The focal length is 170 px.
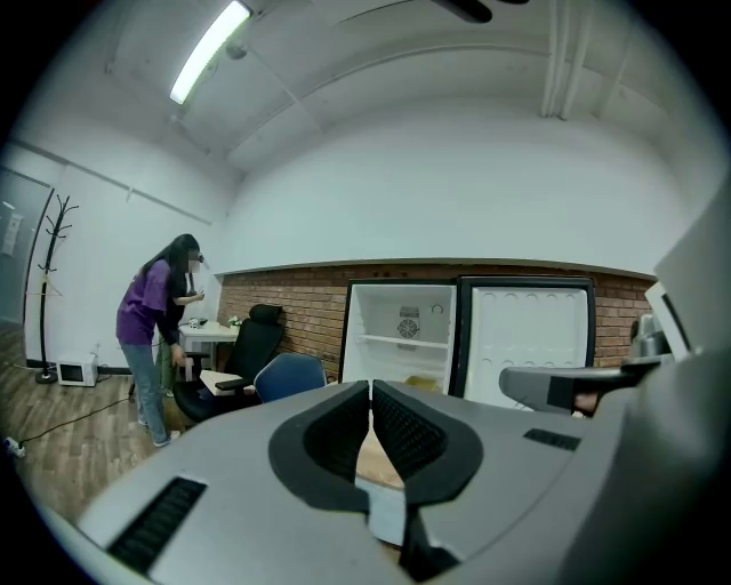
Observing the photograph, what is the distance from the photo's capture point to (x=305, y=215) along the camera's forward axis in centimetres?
136.4

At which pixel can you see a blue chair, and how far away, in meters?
[286, 375], 0.945 meters

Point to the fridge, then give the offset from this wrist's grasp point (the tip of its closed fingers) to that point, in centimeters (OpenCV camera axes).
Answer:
(383, 313), offset (7.6, 3.7, 73.4)

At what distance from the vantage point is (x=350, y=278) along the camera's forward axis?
4.022 feet

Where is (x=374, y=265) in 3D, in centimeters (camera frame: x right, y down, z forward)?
(5.3, -20.2, 115.8)

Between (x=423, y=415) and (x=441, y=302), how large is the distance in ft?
2.427

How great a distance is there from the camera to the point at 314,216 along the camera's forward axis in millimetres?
1309

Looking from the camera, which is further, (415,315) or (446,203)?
(446,203)

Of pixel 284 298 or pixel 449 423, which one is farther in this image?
pixel 284 298

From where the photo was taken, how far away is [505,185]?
2.436 ft

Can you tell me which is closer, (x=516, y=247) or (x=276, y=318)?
(x=516, y=247)

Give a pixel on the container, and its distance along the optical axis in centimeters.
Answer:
(420, 381), 69.4 centimeters

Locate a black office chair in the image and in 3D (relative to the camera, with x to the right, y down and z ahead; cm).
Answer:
(246,343), at (-102.9, 41.2, 127.9)

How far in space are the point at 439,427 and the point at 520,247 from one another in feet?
3.382

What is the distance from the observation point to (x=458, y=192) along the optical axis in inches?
33.89

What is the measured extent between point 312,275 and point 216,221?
228.0cm

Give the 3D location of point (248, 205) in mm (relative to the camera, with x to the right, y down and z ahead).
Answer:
(-1624, -1249, 1951)

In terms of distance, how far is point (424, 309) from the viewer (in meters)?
0.763

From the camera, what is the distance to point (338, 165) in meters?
1.312

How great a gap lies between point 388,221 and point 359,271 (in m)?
0.395

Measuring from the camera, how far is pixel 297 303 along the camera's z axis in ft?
4.635
